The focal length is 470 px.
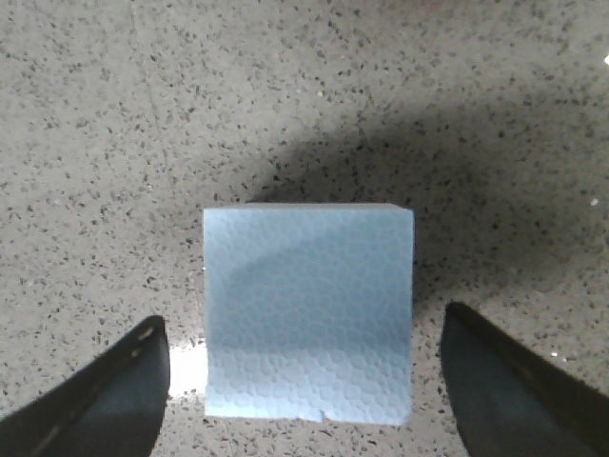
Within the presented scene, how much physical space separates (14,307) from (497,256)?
0.20 m

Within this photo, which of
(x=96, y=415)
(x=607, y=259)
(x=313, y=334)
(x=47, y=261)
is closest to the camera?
(x=96, y=415)

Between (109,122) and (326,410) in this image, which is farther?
(109,122)

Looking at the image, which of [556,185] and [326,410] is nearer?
[326,410]

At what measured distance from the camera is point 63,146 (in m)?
0.20

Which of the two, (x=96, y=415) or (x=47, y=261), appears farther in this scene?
(x=47, y=261)

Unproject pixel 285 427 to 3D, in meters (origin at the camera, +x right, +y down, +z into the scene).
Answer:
(-0.007, 0.088, 0.197)

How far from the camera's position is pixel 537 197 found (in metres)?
0.18

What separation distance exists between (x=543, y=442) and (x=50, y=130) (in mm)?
207

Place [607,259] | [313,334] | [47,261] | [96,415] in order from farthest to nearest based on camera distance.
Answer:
[47,261]
[607,259]
[313,334]
[96,415]

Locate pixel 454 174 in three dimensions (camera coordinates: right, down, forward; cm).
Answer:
(6.0, -1.7, 18.6)

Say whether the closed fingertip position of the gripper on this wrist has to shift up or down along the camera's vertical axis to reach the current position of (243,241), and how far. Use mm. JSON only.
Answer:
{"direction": "up", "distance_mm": 25}

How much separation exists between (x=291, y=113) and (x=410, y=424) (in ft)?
0.44

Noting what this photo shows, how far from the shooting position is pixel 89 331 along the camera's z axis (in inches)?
8.01

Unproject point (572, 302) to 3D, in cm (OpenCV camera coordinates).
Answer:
(10.5, 3.3, 18.3)

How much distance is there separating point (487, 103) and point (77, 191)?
0.17m

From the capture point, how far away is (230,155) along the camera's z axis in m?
0.20

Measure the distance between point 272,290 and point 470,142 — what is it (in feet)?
0.34

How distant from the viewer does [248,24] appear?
0.19 meters

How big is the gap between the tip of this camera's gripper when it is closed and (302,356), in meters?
0.02

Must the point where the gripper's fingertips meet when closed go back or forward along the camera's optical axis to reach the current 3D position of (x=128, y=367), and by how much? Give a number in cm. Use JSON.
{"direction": "back", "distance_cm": 2.7}

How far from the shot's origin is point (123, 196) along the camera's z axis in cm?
20.0

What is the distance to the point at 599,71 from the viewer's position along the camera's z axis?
179 mm

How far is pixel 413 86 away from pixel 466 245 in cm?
6.6

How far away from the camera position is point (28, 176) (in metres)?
0.20

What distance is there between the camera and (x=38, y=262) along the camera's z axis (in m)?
0.20

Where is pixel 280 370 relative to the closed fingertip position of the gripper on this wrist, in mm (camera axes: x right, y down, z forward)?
(-9, 12, 17)
